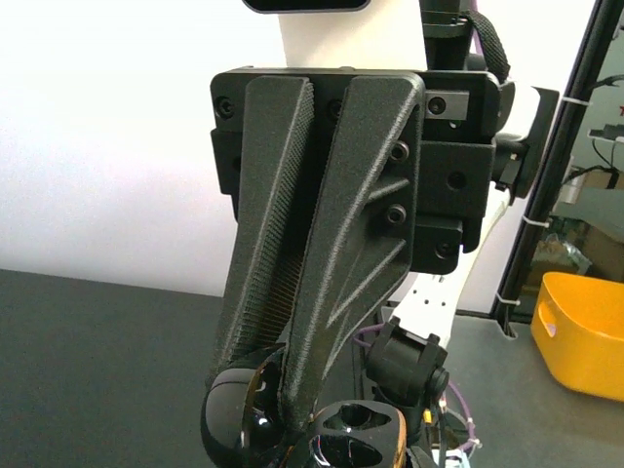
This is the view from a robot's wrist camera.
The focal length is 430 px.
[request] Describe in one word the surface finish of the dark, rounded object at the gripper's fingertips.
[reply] Glossy
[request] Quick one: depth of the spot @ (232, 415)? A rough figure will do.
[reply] Roughly 3 in.
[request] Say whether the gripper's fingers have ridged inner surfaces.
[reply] Yes, they do
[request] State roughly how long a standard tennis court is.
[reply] A standard tennis court is about 23.8 metres (78 feet) long.
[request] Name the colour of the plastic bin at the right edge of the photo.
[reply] Yellow-orange
